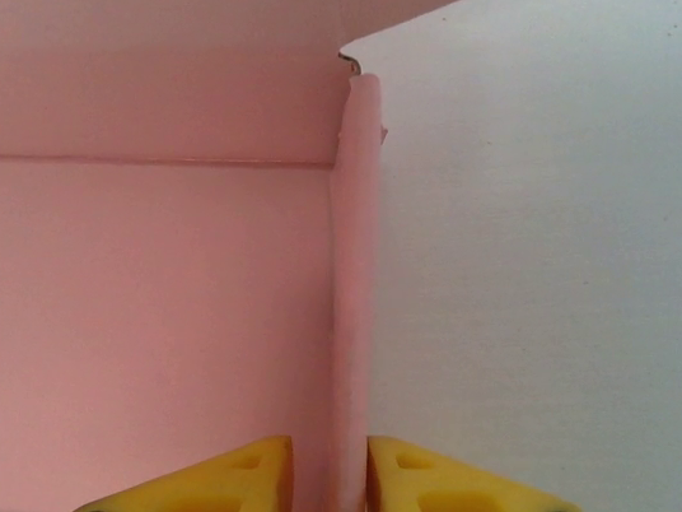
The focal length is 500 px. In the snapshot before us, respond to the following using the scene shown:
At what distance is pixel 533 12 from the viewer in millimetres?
116

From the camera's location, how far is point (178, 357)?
0.352ft

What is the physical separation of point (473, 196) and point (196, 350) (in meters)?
0.07

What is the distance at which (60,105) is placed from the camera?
0.11m

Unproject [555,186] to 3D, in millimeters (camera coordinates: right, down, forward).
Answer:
(47, -15, 110)

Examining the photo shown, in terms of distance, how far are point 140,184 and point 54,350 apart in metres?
0.04

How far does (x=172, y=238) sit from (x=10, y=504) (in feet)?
0.22

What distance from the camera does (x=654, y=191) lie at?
108 mm

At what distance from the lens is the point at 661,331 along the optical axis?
10.4cm

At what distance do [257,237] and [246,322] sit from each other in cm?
1.9

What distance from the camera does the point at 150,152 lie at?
114 mm

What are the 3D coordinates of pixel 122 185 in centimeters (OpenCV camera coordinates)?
(-5.1, -1.6, 11.4)

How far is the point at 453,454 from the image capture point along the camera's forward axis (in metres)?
0.10

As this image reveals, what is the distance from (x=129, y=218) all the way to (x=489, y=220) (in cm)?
8.1

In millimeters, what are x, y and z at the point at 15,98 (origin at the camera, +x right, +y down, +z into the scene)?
(-75, -36, 112)

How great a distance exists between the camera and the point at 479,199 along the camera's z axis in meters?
0.11

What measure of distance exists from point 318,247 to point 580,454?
0.227 feet

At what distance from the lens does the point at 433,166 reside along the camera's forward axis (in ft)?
0.37
